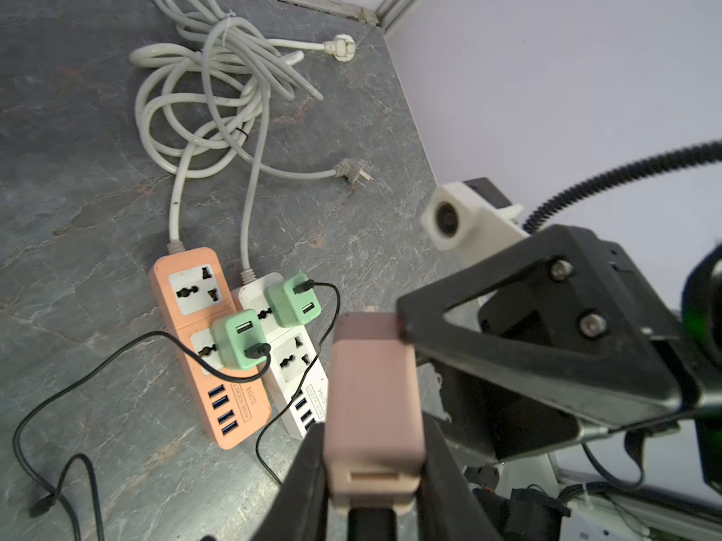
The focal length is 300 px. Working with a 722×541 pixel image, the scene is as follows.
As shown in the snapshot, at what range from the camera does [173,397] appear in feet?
0.864

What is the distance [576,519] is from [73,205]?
0.581 metres

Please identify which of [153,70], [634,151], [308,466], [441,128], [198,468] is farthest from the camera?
[441,128]

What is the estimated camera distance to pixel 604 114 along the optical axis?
45.2 cm

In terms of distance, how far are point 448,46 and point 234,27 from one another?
1.325ft

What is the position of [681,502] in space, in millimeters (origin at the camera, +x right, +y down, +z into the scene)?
(593, 403, 560)

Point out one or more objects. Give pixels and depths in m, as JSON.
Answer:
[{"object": "table", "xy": [45, 187], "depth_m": 0.235}]

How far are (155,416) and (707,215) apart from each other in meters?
0.703

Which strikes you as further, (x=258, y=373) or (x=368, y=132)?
(x=368, y=132)

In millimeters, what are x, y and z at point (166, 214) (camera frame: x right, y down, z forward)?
(-180, -49, 284)

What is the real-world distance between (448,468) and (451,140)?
2.054 feet

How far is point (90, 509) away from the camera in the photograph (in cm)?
22.1

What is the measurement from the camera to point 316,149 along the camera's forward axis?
0.415 metres

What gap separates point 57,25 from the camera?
0.843 ft

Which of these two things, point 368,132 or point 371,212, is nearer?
point 371,212

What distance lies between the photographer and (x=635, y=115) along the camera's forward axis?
432 millimetres

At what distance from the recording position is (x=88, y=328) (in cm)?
23.6

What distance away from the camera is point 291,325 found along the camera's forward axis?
28.3 cm
